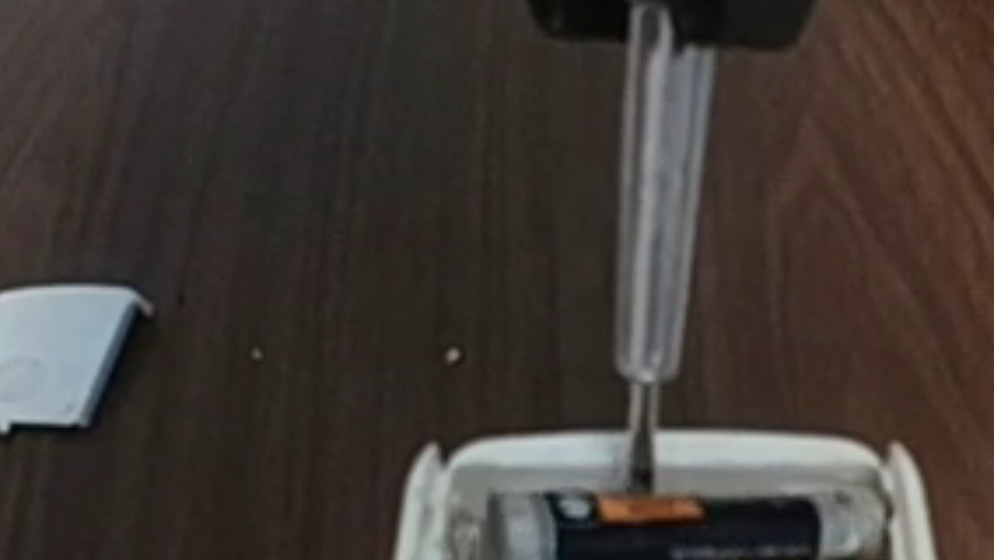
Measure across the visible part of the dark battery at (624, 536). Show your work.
Real span ≈ 4.2 cm
Edge pixels: (479, 548), (887, 516)
Span in the image = sqrt((887 - 479)^2 + (548 - 516)^2) = 409 px
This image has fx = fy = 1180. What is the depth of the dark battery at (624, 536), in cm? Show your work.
Depth = focal length * real span / span in the image = 1180 * 4.2 / 409 = 12.1 cm
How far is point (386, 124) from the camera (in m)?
0.25
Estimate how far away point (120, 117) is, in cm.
28.8
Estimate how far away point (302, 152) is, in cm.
25.5
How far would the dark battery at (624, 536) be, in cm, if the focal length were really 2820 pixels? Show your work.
Depth = focal length * real span / span in the image = 2820 * 4.2 / 409 = 29.0 cm
